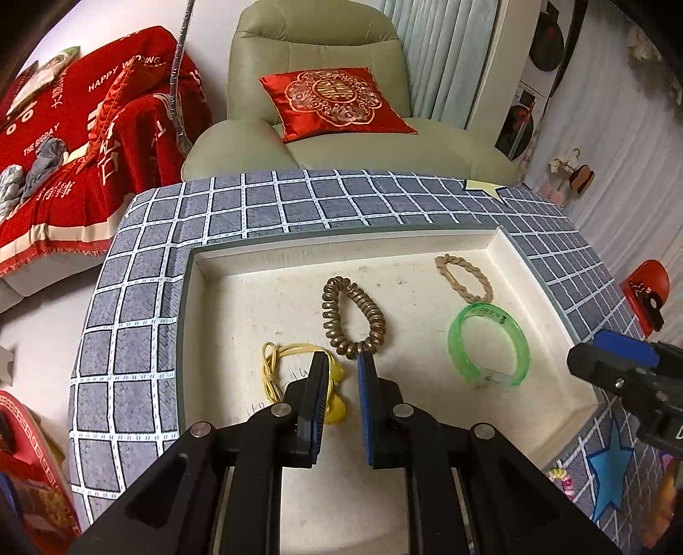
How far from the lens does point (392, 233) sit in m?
0.209

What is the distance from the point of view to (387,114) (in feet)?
2.287

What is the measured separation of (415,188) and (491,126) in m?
1.107

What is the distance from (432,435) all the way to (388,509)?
93 millimetres

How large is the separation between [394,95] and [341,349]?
116.8 centimetres

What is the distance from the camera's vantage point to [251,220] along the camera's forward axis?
0.242 metres

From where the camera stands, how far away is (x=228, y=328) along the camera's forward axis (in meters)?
0.166

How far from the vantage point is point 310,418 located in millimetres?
71

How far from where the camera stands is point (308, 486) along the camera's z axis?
115 millimetres

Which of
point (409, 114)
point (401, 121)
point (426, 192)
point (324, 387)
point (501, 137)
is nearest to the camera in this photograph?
point (324, 387)

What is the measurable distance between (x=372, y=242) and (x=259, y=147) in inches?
17.80

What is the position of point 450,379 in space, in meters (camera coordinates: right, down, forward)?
(0.073, 0.060, 0.164)

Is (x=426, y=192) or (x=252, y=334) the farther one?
(x=426, y=192)

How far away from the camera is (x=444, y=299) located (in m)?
0.207

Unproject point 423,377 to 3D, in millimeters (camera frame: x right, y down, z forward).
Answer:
(52, 57, 163)

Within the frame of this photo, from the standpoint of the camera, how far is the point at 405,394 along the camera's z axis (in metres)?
0.154

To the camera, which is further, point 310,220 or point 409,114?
point 409,114

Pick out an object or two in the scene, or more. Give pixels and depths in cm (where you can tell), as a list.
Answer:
- pale green armchair (320, 85): 63.9 cm
- bronze coiled spiral bracelet (352, 316)
- red printed throw (77, 124)
- red embroidered cushion (337, 100): 63.9 cm
